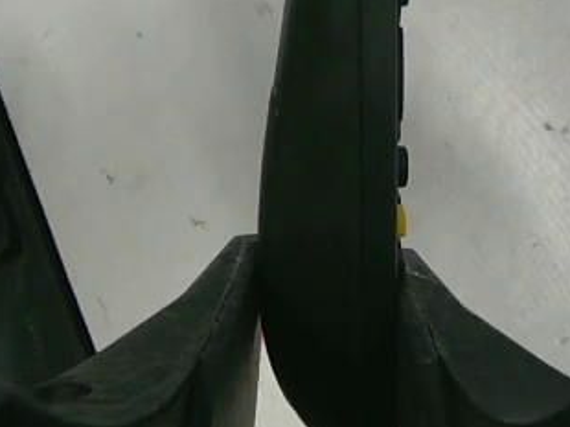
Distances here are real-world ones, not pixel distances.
1. Judging from the image, how far is the point at (458, 359) from the point at (320, 131)?
4.9 cm
2. How much distance separates the camera from the point at (342, 188)?
12.1 cm
3. What distance is there between the point at (116, 323) and the point at (114, 289)?
1.5 cm
4. Of the point at (458, 359) and the point at (320, 131), is the latter farther from the camera? True or false?
True
5. How far does the point at (116, 323) lie from the point of view of this shot?
32.4 cm
6. Along the viewing direction, how far away is the point at (114, 69)?
35.5 cm
